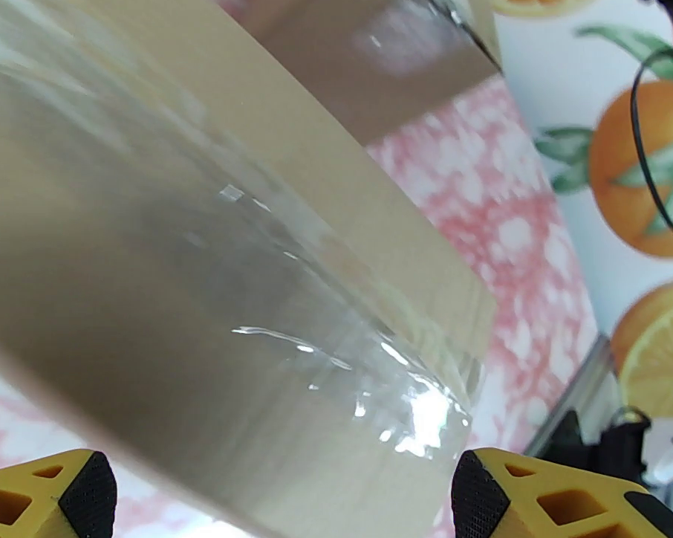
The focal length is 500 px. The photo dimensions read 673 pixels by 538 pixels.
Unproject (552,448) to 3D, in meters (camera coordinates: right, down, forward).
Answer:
(0.264, 0.218, 0.531)

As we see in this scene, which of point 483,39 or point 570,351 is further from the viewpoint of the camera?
point 570,351

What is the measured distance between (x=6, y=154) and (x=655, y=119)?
0.767m

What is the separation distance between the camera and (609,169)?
673 millimetres

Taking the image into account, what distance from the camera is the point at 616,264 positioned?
709mm

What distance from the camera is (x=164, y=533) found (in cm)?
25.2

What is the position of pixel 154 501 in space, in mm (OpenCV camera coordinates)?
(-102, 138, 254)

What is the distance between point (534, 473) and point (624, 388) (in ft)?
2.745

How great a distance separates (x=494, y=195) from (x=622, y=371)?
44.4 centimetres

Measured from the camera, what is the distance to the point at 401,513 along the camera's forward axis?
0.157m

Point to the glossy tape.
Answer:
[265, 265]

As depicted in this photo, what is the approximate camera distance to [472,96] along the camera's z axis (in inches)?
24.11

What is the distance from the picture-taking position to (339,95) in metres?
0.347

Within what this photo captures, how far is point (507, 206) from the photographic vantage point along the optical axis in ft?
1.950

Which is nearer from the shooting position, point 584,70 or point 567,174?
point 584,70

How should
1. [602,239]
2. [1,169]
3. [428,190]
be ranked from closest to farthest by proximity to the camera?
[1,169] < [428,190] < [602,239]

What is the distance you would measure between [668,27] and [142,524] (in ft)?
2.679

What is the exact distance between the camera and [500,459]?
0.288ft
